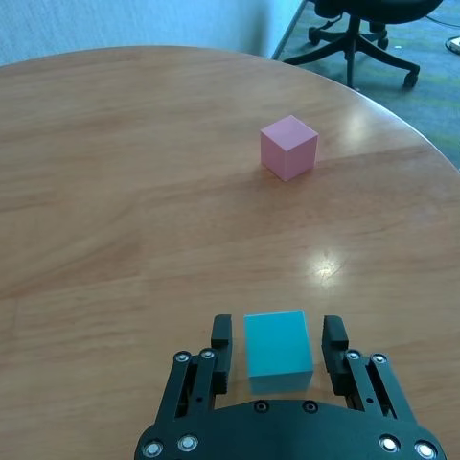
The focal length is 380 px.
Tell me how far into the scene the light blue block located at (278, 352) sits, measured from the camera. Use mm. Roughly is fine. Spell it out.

One hundred seventy-two millimetres.

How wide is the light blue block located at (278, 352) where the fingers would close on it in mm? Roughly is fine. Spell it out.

Twenty-nine millimetres.

